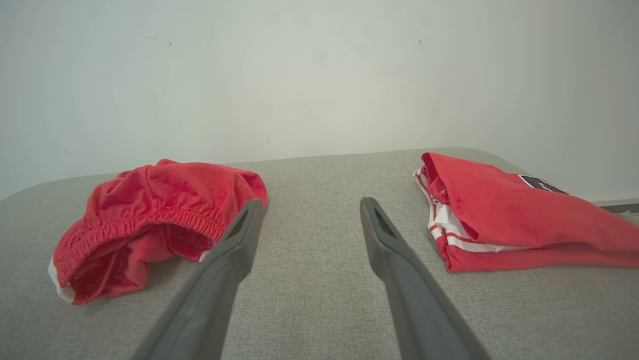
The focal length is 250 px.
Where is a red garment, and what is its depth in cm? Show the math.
Pixel: (162, 210)
Edge pixels: (128, 171), (170, 256)
Span in the image = √((170 − 128)² + (256 − 171)²) = 95 px
Real span ≈ 8.7 cm
Distance from the camera = focal length × real span / span in the image = 250 × 8.7 / 95 = 22.9 cm
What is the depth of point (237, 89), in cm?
60.4
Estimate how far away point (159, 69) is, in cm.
58.1
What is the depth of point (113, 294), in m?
0.224
